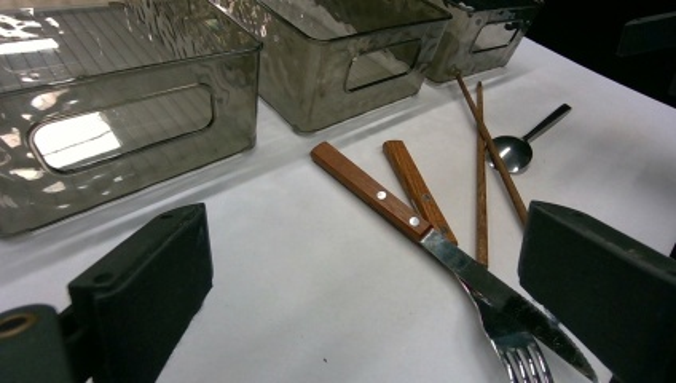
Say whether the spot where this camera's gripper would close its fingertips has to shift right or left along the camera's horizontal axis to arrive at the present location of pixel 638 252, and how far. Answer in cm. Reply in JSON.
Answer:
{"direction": "right", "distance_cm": 4.7}

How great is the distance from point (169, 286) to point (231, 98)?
0.157 m

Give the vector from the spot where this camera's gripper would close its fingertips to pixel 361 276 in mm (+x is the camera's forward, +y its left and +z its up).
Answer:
(80, -3, -40)

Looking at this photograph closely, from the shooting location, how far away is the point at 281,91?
0.854 feet

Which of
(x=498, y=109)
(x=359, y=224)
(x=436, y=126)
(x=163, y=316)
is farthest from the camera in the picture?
(x=498, y=109)

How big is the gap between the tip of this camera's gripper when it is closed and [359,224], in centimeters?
10.6

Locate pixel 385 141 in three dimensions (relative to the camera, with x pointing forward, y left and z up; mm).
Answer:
(283, -38, 41)

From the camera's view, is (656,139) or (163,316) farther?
(656,139)

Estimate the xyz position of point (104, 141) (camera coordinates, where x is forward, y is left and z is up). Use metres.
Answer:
(0.182, 0.124, 0.027)

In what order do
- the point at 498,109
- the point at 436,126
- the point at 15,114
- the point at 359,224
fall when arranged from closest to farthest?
the point at 15,114
the point at 359,224
the point at 436,126
the point at 498,109

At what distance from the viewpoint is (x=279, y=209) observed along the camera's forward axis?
21.5 centimetres

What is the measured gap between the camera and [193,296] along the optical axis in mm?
78

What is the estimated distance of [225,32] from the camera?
0.219m

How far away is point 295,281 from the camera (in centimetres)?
18.4

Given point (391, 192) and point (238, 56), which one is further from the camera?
point (391, 192)

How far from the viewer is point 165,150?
0.196 metres

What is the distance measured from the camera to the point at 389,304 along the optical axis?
18.5 centimetres

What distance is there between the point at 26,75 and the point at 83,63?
3.8 centimetres

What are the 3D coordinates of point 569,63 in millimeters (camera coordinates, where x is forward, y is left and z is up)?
(497, -336, 187)

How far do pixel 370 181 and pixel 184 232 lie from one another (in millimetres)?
166

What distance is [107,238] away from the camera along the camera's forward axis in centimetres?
18.0

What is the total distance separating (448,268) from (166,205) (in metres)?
0.172

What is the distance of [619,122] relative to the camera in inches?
15.61

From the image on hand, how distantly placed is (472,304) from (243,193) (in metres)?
0.151

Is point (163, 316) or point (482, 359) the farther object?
point (482, 359)

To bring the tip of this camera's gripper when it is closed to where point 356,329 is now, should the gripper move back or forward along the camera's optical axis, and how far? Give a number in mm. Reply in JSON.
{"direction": "forward", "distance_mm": 59}
